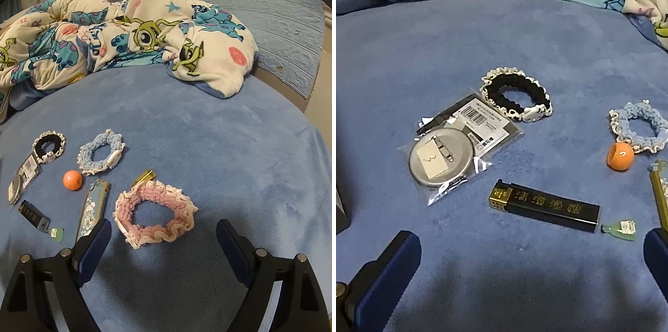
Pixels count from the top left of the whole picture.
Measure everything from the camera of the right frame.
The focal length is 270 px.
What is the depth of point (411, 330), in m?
0.130
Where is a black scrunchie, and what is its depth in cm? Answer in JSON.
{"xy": [516, 94], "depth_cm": 27.6}
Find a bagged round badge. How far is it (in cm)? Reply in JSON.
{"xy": [448, 151], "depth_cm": 21.0}
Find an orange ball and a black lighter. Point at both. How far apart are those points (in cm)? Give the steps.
Orange ball: pixel (620, 157), depth: about 21.4 cm
Black lighter: pixel (547, 207), depth: about 18.3 cm
Difference across the image: about 7.1 cm
Depth difference = 21.4 - 18.3 = 3.1 cm
Distance = sqrt(difference across the image^2 + depth difference^2) = sqrt(7.1^2 + 3.1^2) = 7.7 cm
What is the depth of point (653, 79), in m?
0.328
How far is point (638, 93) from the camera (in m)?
0.301
